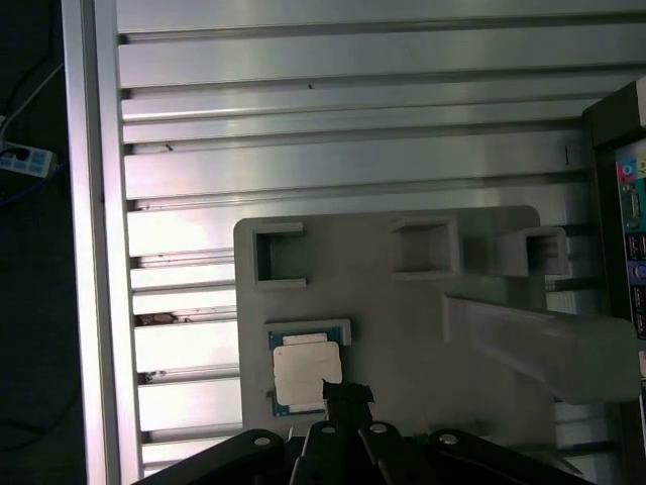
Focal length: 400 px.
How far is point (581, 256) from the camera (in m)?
0.292
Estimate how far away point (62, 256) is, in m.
1.056
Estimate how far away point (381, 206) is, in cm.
28.5
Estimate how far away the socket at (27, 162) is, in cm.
102.9
